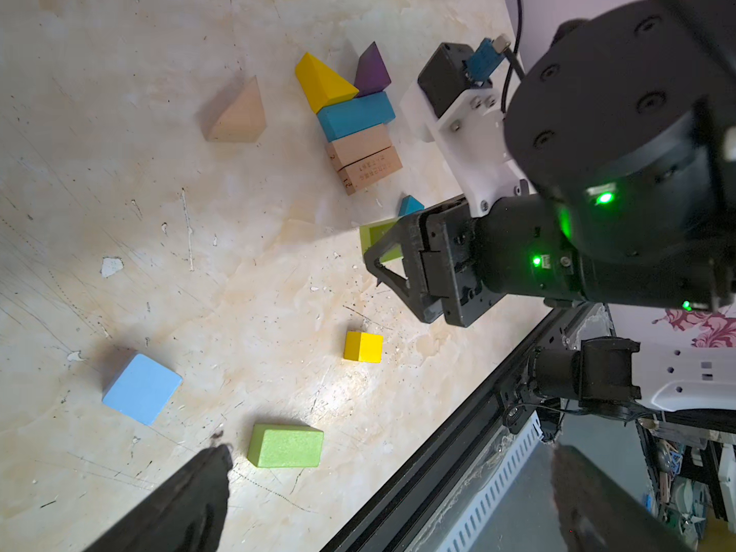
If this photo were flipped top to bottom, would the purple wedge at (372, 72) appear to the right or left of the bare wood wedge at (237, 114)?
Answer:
right
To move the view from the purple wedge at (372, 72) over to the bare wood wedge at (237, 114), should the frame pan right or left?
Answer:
left
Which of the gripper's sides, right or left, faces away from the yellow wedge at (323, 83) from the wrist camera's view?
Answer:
right
